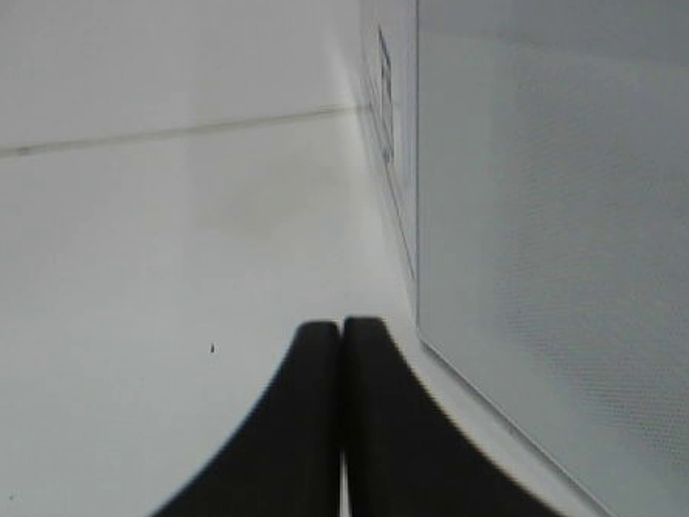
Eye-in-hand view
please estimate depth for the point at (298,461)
7.9 centimeters
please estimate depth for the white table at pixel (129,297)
47.2 centimeters
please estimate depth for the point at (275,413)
9.0 centimeters
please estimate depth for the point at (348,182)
53.8 centimeters
